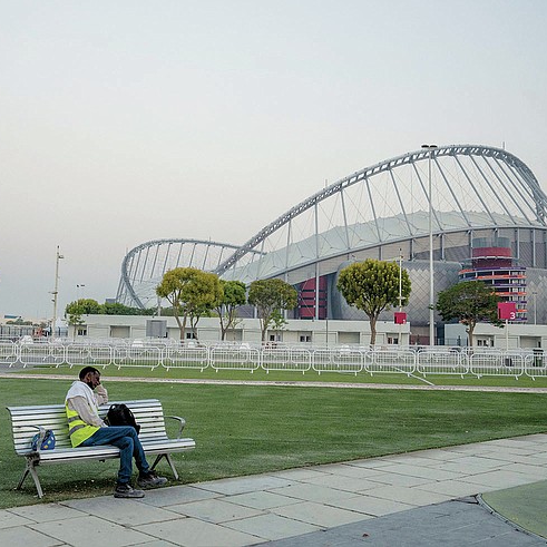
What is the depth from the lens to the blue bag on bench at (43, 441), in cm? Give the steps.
Edge pixels: (30, 441), (56, 441)
Real span across the view ≈ 28.6 cm
Apparent span = 56 - 30 = 26 px
Focal length ≈ 740 px
Distance = focal length * real span / apparent span = 740 * 28.6 / 26 = 814.0 cm
